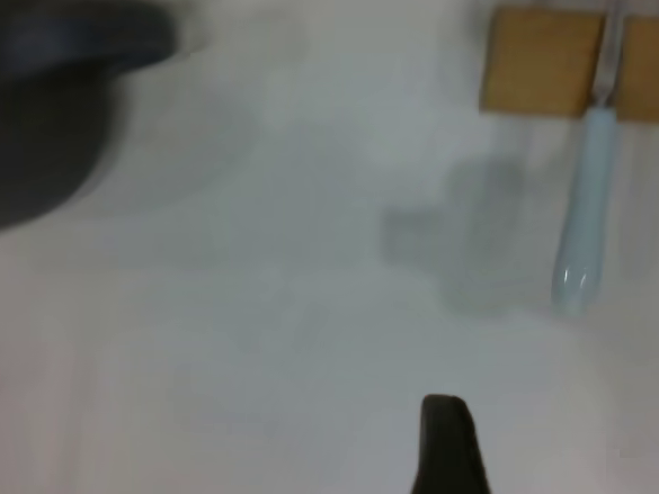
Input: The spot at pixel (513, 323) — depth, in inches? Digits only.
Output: 10.4
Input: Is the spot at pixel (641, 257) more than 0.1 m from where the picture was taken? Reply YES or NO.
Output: YES
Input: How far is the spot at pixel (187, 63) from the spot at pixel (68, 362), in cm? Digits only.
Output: 13.7
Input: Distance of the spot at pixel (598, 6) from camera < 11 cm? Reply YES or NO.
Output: NO
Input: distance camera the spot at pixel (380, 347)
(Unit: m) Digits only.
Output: 0.274
